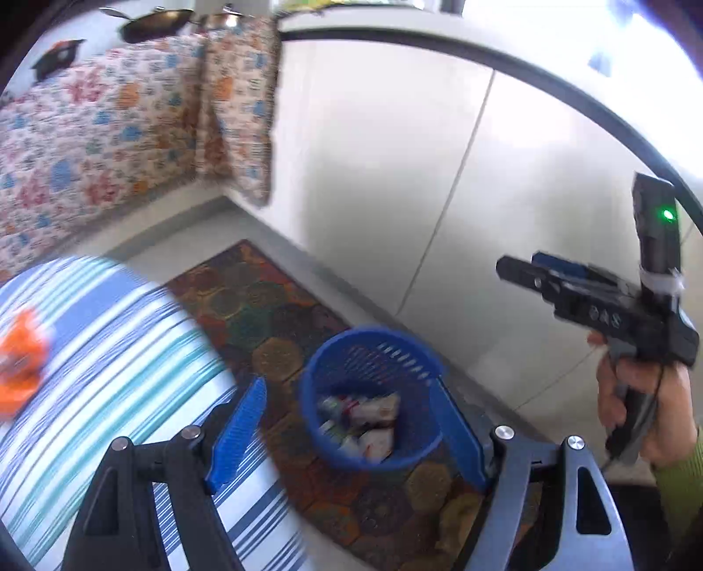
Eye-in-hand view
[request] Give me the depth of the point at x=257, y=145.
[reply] Around 0.668 m.
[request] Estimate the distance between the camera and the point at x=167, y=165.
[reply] Its depth is about 0.669 m.
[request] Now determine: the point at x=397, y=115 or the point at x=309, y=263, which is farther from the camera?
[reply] The point at x=309, y=263 is further.
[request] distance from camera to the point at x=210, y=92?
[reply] 0.583 m from the camera.
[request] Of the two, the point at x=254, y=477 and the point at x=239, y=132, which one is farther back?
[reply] The point at x=239, y=132, it's more distant.
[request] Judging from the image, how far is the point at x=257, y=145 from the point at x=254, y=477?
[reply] About 0.813 m, straight-line.
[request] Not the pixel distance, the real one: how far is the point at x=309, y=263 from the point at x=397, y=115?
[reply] roughly 0.587 m
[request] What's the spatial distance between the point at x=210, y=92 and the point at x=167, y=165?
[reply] About 0.283 m.
